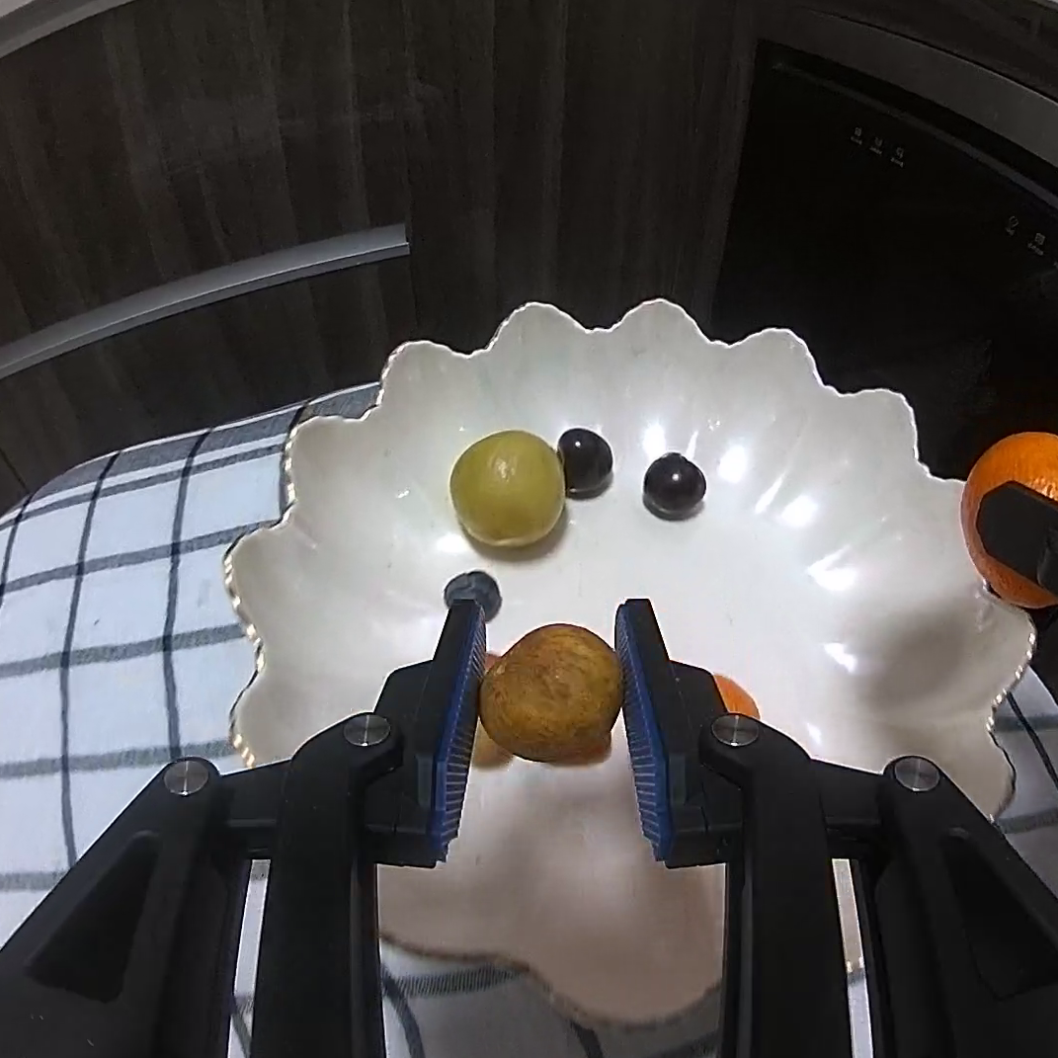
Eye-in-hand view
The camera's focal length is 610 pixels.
* **object width the green-yellow round fruit at [509, 488]:** 4.6 centimetres
* **farthest of the small brown-yellow fruit at [553, 697] and the green-yellow round fruit at [509, 488]:** the green-yellow round fruit
